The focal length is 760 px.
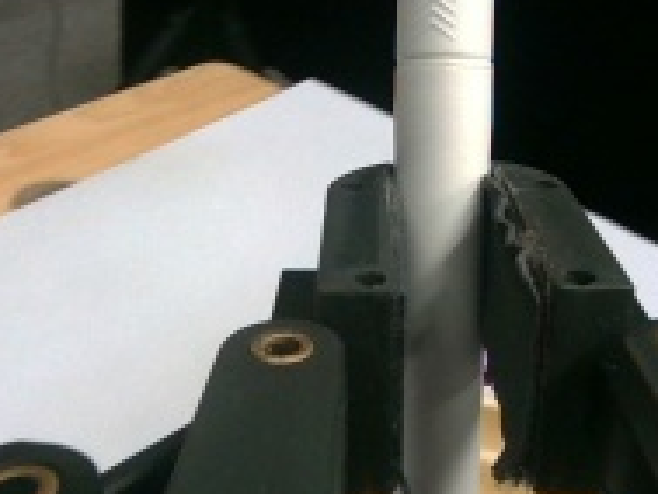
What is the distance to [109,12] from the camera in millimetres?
2300

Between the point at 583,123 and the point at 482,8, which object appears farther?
the point at 583,123

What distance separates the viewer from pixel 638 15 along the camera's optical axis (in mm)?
996

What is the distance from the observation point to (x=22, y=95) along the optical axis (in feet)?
5.991

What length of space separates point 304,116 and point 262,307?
22.3cm

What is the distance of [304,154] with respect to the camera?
54.4cm

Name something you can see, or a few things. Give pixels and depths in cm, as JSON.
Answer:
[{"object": "white pen", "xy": [443, 224], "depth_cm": 10.3}]

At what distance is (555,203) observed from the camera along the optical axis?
95mm

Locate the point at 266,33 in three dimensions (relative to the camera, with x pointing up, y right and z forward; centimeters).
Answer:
(42.9, -12.4, 150.0)

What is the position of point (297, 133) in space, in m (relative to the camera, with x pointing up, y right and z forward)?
(0.085, -0.023, 0.566)

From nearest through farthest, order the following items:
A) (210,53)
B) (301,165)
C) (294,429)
(294,429)
(301,165)
(210,53)

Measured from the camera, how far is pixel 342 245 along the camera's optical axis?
89 mm

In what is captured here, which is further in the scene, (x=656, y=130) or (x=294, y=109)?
(x=656, y=130)

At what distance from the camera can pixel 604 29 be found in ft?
3.387

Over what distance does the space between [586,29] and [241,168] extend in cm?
72.8

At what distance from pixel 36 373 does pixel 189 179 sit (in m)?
0.181

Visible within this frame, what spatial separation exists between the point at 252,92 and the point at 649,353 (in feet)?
1.973

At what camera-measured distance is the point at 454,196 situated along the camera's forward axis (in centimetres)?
10.3
